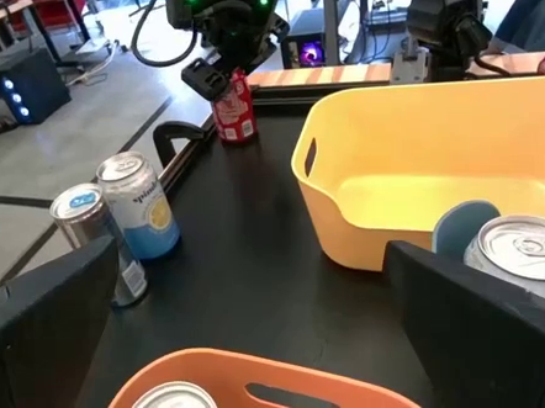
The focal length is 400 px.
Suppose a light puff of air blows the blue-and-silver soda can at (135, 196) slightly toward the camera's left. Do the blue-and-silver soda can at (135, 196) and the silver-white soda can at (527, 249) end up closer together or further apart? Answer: Further apart.
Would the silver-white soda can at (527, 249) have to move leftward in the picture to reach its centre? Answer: Yes.
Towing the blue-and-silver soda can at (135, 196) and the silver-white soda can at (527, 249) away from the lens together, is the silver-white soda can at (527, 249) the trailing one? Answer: Yes.
